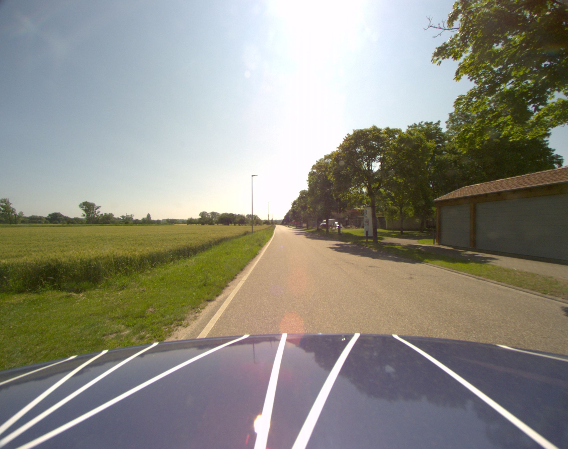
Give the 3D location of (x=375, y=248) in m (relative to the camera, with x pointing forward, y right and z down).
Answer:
(14.11, 6.06, 1.57)

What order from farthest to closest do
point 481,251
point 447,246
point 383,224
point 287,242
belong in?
point 383,224 > point 287,242 > point 447,246 > point 481,251

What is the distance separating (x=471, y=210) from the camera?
12342 millimetres

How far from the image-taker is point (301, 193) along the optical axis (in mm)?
35261

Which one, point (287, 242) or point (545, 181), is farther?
point (287, 242)

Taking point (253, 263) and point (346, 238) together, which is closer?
point (253, 263)

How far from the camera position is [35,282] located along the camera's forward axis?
5452 mm

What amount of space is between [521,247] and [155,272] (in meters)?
15.4

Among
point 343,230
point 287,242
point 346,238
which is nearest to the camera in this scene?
point 287,242

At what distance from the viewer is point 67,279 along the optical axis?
17.9 ft

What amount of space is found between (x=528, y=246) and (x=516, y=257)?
0.70 m

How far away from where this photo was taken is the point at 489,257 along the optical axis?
10.4 m

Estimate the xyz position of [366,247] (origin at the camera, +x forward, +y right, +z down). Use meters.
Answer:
(14.84, 5.74, 1.58)

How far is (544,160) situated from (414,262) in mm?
35215

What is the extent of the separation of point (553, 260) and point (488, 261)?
6.83 feet

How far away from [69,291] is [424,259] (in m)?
12.9

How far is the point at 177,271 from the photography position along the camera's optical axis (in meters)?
7.51

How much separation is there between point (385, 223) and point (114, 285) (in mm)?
51380

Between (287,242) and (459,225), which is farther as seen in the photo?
(287,242)

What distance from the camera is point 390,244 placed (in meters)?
16.8

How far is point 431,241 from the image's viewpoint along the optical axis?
18.4 meters

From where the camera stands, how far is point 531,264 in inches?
341

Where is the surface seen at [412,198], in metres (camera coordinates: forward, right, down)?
(15.26, 9.10, -1.82)
